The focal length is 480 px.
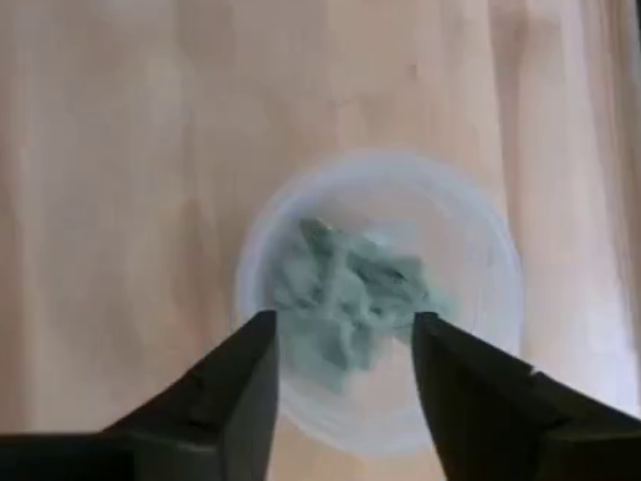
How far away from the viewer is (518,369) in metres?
0.077

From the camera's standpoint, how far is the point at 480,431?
74 mm

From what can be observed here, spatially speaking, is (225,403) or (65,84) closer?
(225,403)

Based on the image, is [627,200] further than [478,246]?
Yes

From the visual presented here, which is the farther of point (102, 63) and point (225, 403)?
point (102, 63)

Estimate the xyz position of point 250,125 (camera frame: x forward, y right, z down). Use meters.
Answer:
(0.215, -0.032, -0.052)

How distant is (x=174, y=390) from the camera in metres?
0.069

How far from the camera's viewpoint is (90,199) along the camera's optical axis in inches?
7.71

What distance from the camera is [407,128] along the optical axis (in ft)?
0.769

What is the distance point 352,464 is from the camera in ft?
0.708

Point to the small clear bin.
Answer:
(380, 300)

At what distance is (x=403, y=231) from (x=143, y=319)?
0.115 meters

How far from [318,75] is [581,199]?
15.4 centimetres

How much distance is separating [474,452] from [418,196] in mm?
125

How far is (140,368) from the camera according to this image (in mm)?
196

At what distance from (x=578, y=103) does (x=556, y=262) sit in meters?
0.088

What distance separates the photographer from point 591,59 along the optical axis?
0.872 ft

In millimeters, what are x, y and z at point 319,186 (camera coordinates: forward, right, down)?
(175, 0, -20)
